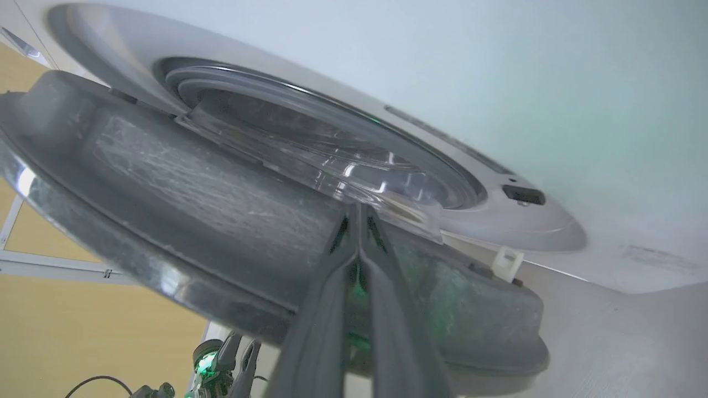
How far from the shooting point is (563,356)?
18.76 inches

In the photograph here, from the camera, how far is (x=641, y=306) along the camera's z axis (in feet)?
1.404

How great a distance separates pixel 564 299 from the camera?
0.500 m

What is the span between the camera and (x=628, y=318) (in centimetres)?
43.5

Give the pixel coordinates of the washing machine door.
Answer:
[165,221]

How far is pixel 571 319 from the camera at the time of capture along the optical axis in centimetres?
48.5

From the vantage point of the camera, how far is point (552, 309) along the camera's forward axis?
19.96 inches

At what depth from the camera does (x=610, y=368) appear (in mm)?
430
